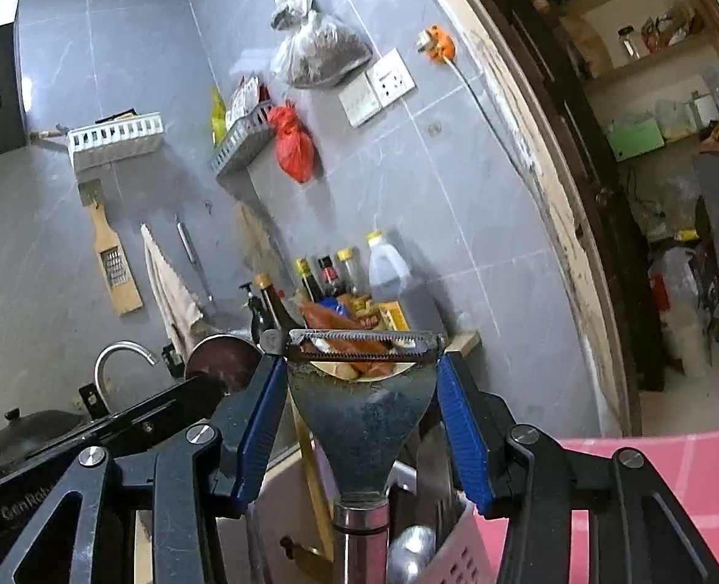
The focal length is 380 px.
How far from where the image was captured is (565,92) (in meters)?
1.04

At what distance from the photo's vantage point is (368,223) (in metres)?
0.80

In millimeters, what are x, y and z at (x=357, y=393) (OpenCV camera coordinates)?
(-1, 31, 114)

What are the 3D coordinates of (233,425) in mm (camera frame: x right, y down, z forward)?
(-29, 32, 82)

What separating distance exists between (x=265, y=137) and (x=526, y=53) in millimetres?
954

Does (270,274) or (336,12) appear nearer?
(336,12)

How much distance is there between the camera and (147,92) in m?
0.87

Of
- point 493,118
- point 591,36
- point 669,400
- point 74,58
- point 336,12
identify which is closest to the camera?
point 493,118

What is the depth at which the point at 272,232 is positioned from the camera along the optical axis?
1044mm

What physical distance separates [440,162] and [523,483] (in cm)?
62.5

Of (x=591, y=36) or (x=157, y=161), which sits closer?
(x=157, y=161)

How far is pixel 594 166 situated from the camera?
1067 millimetres

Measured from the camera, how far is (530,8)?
101.4cm

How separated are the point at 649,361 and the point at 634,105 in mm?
1115

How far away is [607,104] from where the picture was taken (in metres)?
1.32

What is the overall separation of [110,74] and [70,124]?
0.681 ft

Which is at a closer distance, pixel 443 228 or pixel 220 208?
pixel 443 228

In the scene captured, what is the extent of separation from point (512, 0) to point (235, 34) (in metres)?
0.99

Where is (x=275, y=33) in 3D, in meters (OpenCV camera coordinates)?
(-0.207, -0.632, 0.760)

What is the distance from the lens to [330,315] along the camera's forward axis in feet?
2.23

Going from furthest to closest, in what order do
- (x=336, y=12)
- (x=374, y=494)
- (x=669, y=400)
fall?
(x=669, y=400) → (x=336, y=12) → (x=374, y=494)

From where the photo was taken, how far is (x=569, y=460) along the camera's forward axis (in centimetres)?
7.1

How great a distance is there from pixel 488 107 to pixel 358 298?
0.48 m
